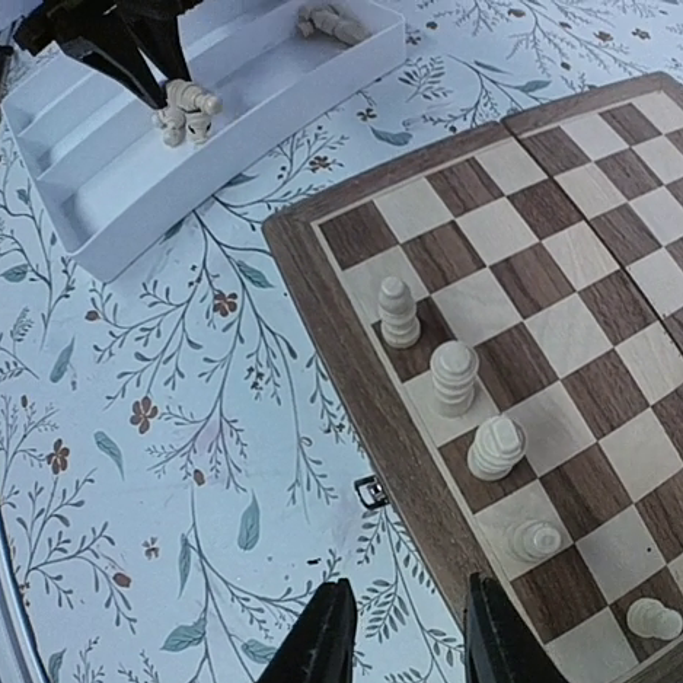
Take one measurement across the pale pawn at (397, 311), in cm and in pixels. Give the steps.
Real size: about 1.4 cm
Endpoints: (379, 315), (415, 309)
Apparent size = sqrt((415 - 379)^2 + (315 - 309)^2) = 36 px
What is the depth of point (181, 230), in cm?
27.6
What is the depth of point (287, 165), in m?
0.288
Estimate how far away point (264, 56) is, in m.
0.333
